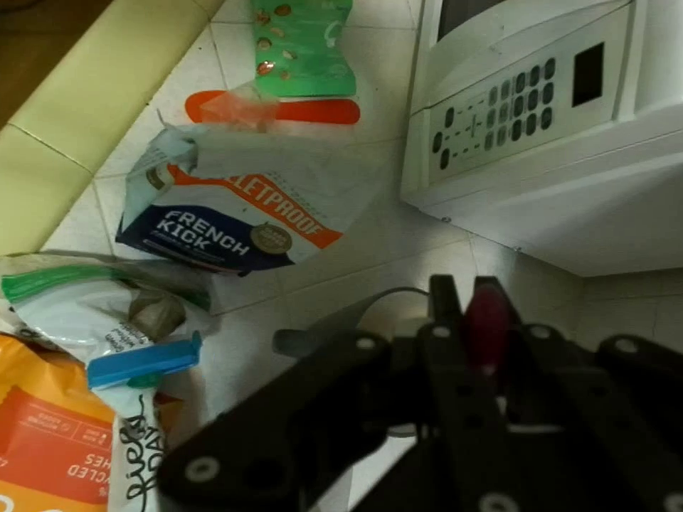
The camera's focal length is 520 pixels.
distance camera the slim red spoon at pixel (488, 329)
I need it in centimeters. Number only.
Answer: 14.0
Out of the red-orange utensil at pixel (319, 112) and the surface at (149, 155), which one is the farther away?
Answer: red-orange utensil at pixel (319, 112)
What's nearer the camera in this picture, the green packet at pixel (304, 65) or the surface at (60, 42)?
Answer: green packet at pixel (304, 65)
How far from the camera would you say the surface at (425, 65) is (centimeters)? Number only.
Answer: 47.1
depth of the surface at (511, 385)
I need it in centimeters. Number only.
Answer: 13.1
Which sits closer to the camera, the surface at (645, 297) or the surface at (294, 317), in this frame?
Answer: surface at (294, 317)
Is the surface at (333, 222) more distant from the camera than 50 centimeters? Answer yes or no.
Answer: no
